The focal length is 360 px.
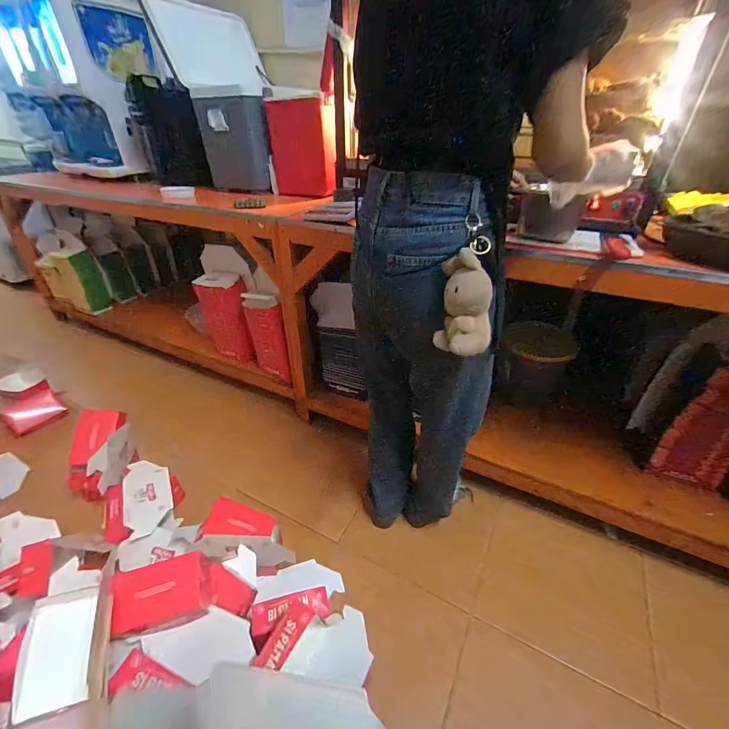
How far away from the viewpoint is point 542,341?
0.955 m

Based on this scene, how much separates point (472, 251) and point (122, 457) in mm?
1254

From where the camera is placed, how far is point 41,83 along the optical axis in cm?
165.1

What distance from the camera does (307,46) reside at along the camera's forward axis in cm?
166.1

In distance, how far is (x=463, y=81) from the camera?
470 mm

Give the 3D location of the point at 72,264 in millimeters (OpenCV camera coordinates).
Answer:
(-1585, -544, 1942)

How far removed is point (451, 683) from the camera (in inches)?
37.15

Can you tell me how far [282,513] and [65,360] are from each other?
1.890 meters

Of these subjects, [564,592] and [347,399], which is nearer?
[564,592]

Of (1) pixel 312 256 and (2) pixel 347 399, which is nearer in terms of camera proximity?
(1) pixel 312 256

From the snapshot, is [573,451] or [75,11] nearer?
[573,451]

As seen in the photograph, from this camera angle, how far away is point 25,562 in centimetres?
85.0

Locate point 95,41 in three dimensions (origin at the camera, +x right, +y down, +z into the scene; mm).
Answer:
(-1110, -1335, 1476)

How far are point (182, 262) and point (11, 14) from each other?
47.47 inches

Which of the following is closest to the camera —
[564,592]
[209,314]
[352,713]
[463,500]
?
[352,713]

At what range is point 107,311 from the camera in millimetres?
2021

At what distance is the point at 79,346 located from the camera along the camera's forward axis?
2.112 metres

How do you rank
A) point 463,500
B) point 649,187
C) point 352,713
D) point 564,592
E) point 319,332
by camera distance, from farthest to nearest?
point 319,332, point 463,500, point 564,592, point 649,187, point 352,713

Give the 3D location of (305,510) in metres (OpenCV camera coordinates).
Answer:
(-0.196, 0.481, 1.182)

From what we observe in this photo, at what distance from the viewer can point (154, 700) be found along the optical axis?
0.599 metres

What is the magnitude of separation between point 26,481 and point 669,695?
6.426 feet

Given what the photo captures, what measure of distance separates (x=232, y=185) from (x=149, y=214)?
99.0 cm

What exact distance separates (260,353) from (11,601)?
0.980 m
